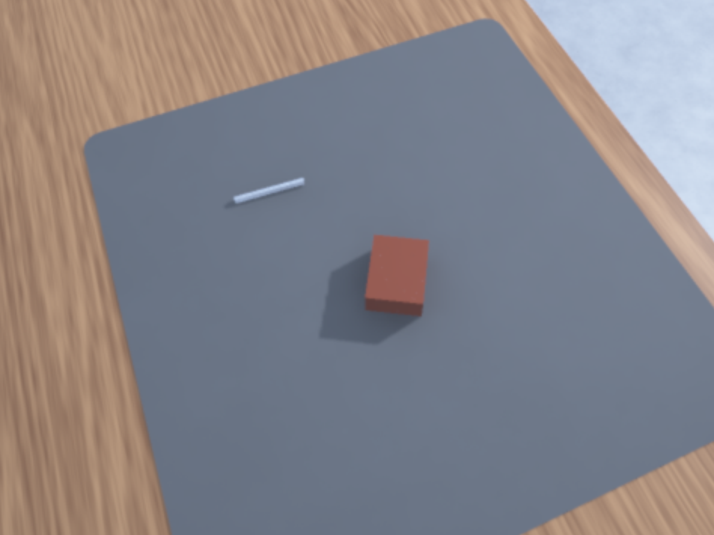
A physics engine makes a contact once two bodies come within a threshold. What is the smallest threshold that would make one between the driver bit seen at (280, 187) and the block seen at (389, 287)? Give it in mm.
58
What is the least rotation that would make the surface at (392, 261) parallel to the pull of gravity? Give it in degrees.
90
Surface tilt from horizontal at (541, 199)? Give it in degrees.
0
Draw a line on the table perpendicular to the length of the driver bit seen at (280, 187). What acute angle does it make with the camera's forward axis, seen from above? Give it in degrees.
18
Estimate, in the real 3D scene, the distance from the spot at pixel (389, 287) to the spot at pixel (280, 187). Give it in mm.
93
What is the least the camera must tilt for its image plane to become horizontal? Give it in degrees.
28
